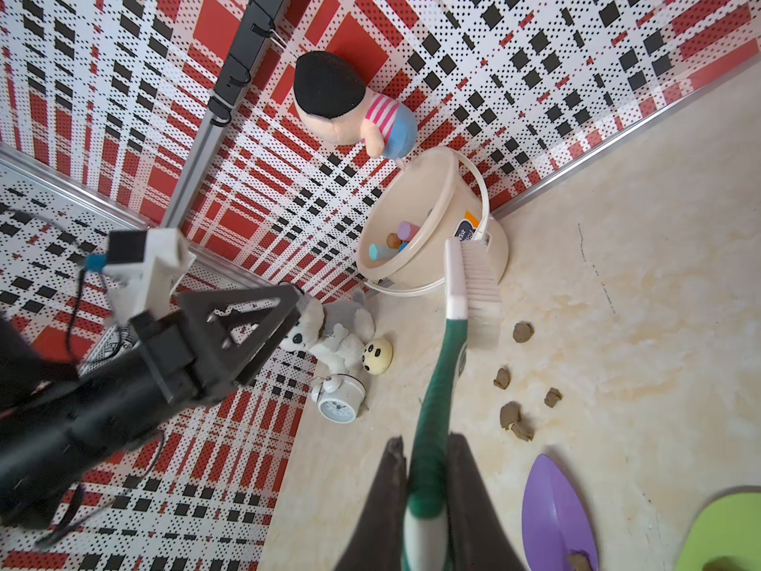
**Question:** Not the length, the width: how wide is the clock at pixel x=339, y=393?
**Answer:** ~9.7 centimetres

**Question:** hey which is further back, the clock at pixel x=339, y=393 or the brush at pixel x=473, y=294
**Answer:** the clock

